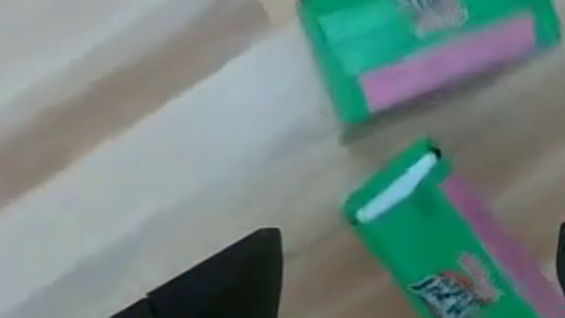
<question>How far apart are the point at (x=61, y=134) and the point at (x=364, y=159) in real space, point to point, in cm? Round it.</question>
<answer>About 15 centimeters.</answer>
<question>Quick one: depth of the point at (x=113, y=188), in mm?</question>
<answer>Maybe 293 millimeters.</answer>
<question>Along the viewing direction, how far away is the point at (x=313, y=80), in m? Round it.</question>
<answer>I'd estimate 0.29 meters.</answer>
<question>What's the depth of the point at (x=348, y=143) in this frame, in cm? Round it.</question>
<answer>I'd say 29 centimeters.</answer>
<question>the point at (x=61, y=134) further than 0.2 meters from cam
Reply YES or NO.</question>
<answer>YES.</answer>
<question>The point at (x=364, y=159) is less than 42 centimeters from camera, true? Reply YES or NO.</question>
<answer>YES.</answer>
